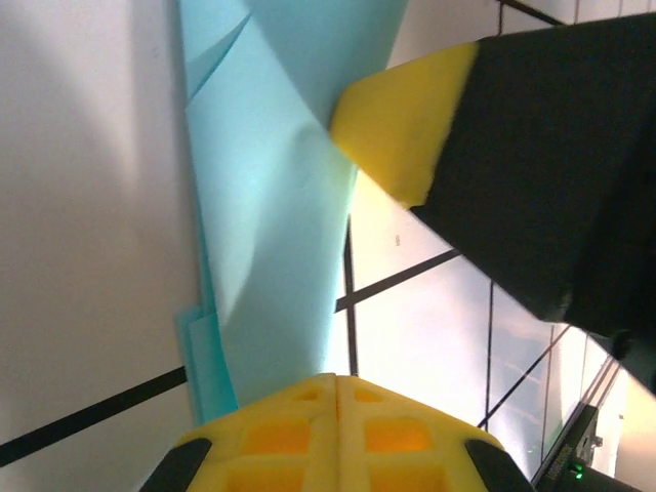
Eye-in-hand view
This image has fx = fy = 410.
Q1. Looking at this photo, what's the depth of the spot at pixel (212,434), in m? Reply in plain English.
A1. It's 0.066 metres away.

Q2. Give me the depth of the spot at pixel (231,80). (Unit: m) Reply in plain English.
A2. Close to 0.085 metres.

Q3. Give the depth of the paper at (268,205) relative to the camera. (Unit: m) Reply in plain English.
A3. I'd estimate 0.097 metres.

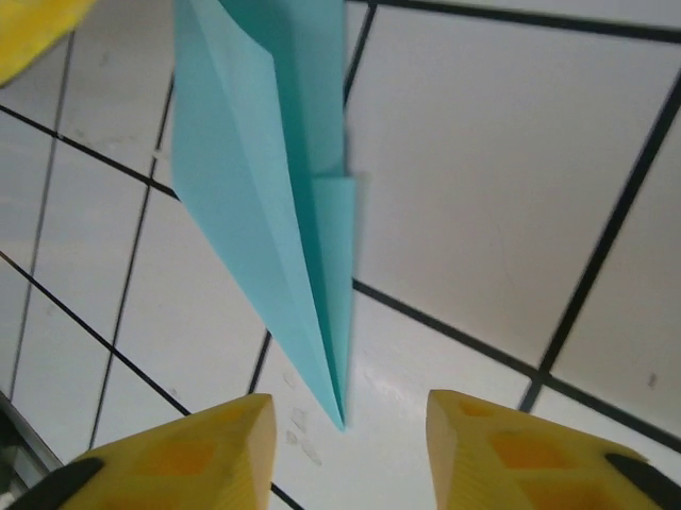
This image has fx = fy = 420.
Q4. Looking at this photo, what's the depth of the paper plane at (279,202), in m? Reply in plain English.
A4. It's 0.176 metres away.

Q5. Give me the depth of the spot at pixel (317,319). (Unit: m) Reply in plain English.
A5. Close to 0.165 metres.

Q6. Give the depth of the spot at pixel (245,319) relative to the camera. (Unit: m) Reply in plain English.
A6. I'd estimate 0.188 metres.

